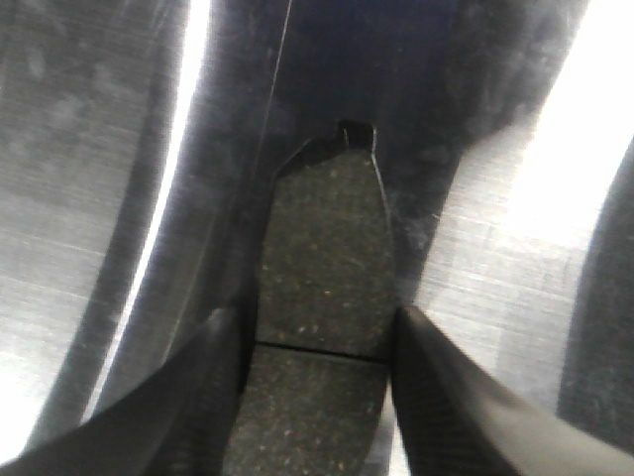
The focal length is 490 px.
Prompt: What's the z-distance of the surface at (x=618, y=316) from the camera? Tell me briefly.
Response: Looks like 12.7 centimetres.

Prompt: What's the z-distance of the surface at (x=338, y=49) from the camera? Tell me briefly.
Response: Looks like 12.2 centimetres.

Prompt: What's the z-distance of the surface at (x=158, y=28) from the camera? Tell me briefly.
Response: Looks like 12.1 centimetres.

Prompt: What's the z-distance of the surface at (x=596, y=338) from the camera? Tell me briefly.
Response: Looks like 12.7 centimetres.

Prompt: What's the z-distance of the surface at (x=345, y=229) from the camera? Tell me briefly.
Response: Looks like 11.2 centimetres.

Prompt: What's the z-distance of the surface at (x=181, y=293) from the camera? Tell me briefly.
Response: Looks like 12.4 centimetres.

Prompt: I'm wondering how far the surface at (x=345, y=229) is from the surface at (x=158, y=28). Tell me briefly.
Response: ~6.8 centimetres

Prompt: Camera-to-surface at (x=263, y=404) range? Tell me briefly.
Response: Around 11.2 centimetres.

